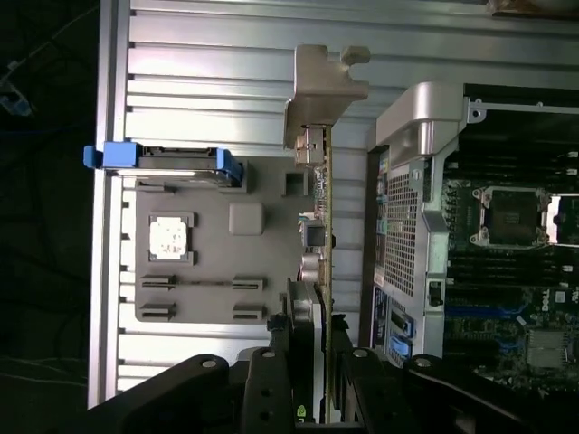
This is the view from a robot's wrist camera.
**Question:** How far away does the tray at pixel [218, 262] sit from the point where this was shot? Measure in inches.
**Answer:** 17.5 inches

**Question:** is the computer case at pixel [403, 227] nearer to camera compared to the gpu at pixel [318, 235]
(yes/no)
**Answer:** no

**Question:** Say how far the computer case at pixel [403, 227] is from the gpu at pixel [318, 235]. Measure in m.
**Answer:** 0.213 metres

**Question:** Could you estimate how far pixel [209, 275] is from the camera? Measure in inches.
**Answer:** 17.5 inches

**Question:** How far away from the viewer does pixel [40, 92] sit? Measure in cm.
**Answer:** 127.5 centimetres

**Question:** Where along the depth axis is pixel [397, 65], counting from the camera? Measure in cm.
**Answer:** 44.8 centimetres

